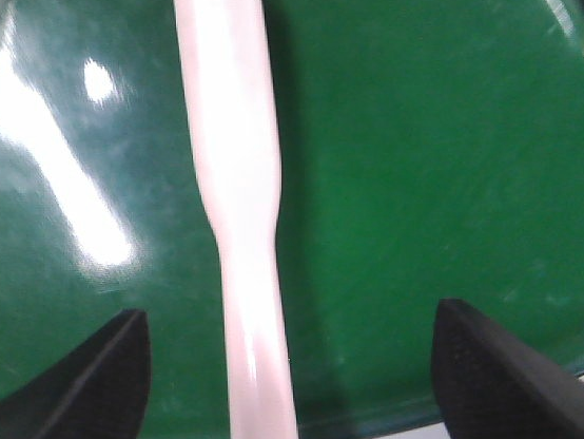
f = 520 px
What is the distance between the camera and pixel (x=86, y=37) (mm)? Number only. 278
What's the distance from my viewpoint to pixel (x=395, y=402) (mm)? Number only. 272
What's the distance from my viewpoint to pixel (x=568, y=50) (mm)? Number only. 299
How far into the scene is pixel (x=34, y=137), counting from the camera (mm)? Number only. 270
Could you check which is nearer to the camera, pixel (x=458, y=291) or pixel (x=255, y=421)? pixel (x=255, y=421)
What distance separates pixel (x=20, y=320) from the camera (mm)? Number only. 260
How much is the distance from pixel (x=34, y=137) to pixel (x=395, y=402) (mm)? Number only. 231
